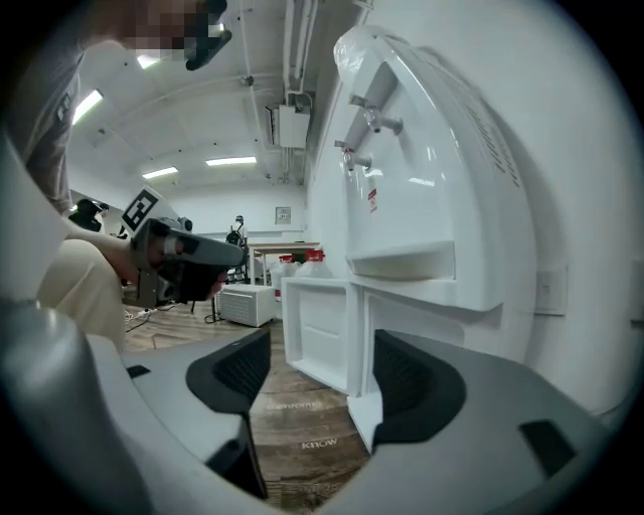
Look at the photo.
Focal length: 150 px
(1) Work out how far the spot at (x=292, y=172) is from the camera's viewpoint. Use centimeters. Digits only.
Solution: 415.1
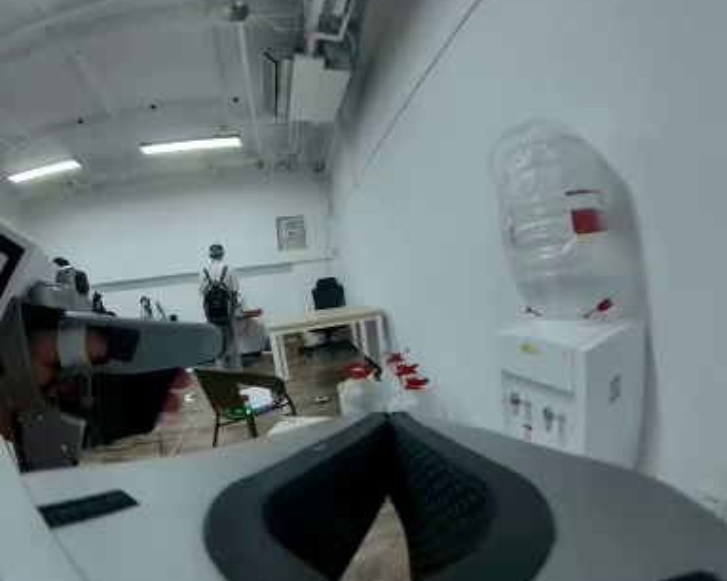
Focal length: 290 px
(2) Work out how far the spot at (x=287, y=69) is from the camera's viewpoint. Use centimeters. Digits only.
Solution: 210.4
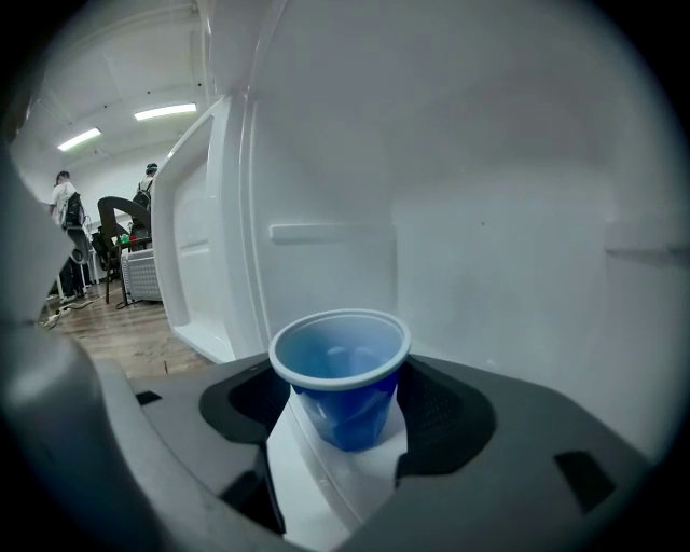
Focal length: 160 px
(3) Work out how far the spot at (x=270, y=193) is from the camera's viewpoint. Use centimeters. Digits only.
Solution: 12.0
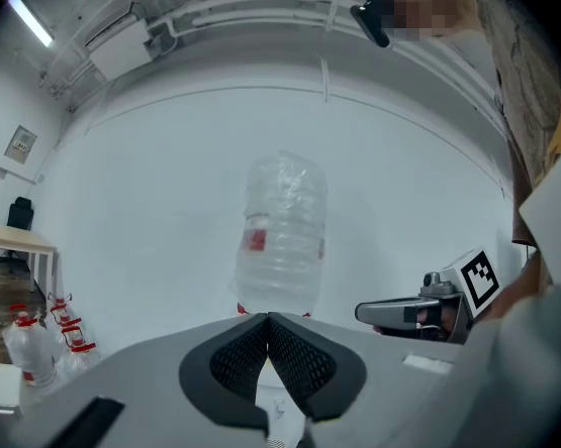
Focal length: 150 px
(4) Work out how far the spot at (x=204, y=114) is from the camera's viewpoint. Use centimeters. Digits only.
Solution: 81.2
